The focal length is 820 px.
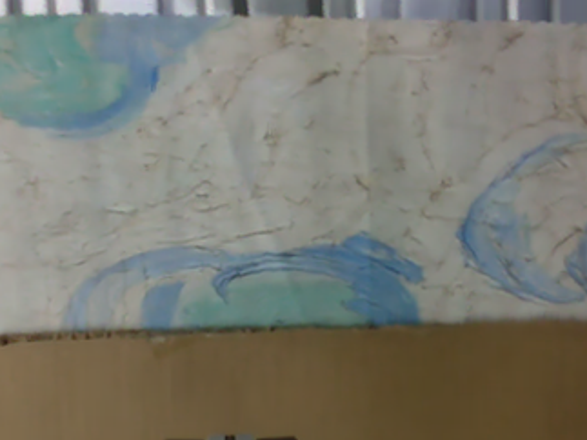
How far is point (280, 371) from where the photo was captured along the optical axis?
1.435 ft

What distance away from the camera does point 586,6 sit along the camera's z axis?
44.1 cm

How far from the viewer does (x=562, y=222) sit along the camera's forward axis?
0.442 meters

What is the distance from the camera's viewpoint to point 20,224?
434 mm

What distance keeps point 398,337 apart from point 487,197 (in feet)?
0.287

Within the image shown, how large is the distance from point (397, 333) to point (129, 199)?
15.9 cm

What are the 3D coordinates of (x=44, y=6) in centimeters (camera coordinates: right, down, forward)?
(-13.2, -11.4, 43.1)

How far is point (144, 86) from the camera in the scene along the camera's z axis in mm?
433

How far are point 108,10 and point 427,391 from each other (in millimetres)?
264

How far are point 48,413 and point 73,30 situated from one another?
205mm

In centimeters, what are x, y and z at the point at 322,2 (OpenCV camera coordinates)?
(1.5, -11.5, 43.6)

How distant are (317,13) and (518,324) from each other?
0.196 meters

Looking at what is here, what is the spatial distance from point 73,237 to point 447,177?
7.96 inches

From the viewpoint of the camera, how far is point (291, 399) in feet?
1.437

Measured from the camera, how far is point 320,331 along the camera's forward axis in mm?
437

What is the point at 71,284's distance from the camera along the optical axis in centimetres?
43.7

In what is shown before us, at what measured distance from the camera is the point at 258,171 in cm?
43.7

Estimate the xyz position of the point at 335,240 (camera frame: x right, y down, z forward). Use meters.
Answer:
(0.022, 0.011, 0.439)
